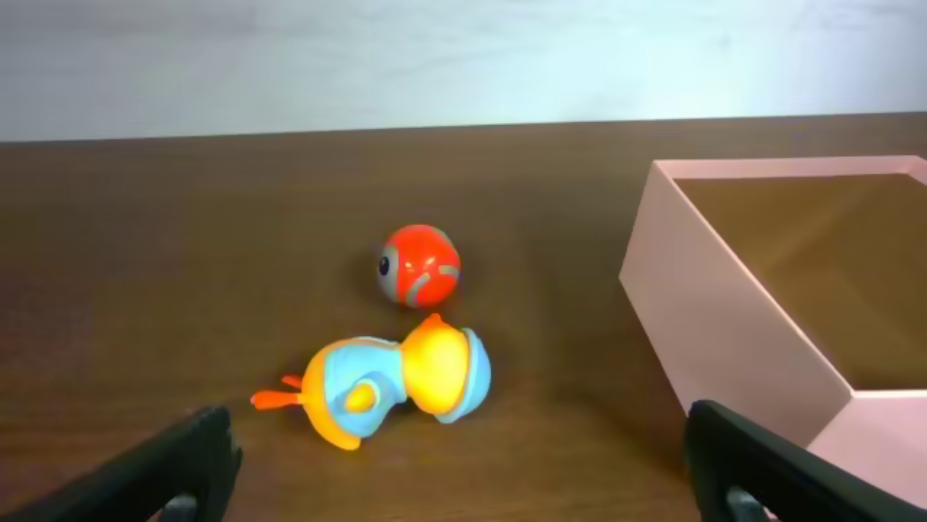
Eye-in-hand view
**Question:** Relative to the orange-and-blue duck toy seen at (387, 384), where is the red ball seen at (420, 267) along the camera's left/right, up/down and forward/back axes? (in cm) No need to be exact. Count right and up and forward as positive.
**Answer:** (1, 6, 7)

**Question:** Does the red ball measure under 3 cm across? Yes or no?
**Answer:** No

